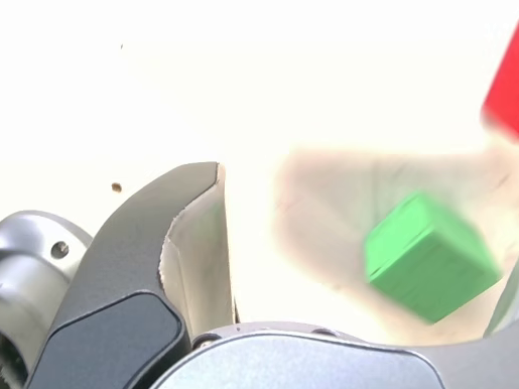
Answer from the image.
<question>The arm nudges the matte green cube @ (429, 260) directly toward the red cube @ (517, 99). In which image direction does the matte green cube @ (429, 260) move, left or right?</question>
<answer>right</answer>
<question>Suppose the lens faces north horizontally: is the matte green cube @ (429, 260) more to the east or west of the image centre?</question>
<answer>east</answer>
